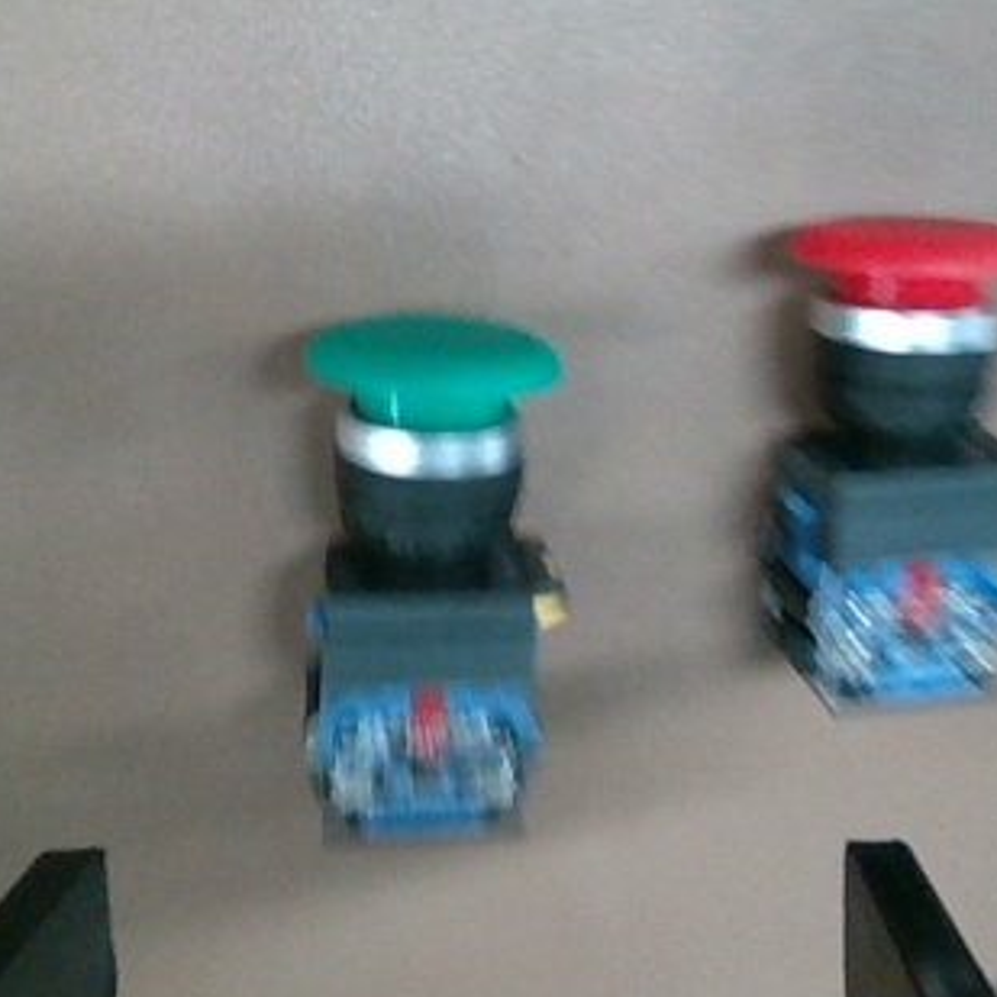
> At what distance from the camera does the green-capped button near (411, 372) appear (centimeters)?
17.6 cm.
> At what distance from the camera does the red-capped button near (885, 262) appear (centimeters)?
18.6 cm.
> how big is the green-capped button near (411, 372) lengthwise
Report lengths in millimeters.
35 mm.
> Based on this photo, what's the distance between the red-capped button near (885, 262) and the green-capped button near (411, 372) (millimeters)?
72 mm.
